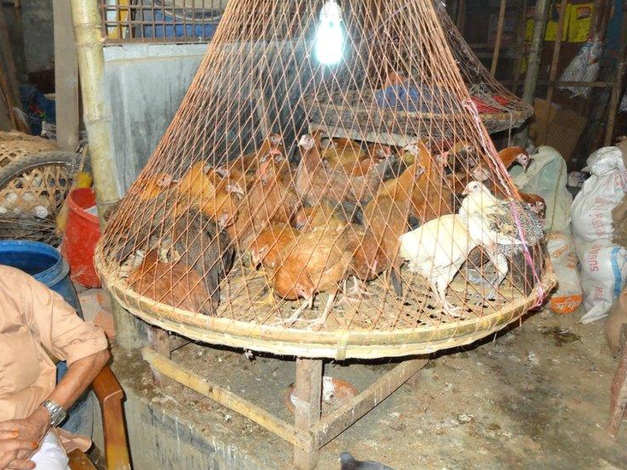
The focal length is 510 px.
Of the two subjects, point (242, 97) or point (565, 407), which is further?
point (242, 97)

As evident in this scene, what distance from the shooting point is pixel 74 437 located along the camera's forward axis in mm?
2052

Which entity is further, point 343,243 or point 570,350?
point 570,350

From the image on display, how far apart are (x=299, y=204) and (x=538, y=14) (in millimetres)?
4402

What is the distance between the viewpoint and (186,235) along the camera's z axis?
2155 mm

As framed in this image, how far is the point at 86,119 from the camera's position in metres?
2.46

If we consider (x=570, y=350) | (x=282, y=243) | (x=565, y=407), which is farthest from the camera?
(x=570, y=350)

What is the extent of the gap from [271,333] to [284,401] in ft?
4.06

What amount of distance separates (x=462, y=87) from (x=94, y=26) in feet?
5.49

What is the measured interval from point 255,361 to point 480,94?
2.47 metres

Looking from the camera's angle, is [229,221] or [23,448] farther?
[229,221]

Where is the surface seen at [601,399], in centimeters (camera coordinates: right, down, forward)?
(151, 86, 275)

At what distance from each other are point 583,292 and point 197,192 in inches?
111

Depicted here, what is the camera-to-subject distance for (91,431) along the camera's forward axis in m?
2.58

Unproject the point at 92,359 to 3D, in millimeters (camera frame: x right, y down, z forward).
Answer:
(-859, 486, 1956)

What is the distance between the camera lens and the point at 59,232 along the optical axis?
3.66 metres

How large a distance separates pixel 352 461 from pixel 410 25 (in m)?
1.76

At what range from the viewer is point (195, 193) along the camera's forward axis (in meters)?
2.40

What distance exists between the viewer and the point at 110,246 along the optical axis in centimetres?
225

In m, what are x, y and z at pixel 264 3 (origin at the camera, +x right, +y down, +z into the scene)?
(-0.20, -0.93, 2.06)

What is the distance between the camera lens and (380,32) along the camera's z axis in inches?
170

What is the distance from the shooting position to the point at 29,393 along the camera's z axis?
1.87 m

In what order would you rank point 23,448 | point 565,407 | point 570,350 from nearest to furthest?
point 23,448 < point 565,407 < point 570,350
